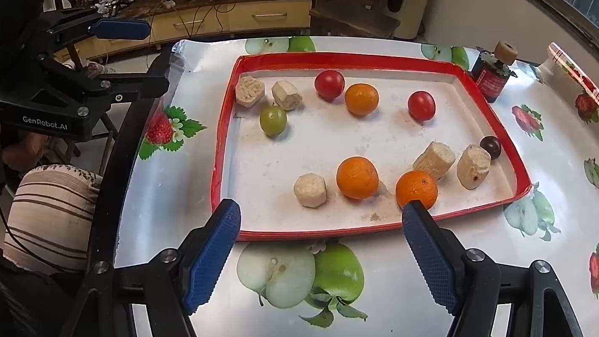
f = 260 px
<question>Suppose a robot labels objects in order along a horizontal pass, and the green fruit at (273, 120) gets an earlier label than the dark plum. Did it start at the right or left? Format: JSON</question>
<answer>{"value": "left"}</answer>
<question>Which way, left or right in the camera's view, would the green fruit at (273, 120) move if kicked on the side turned toward the dark plum? Format: JSON</question>
<answer>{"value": "left"}</answer>
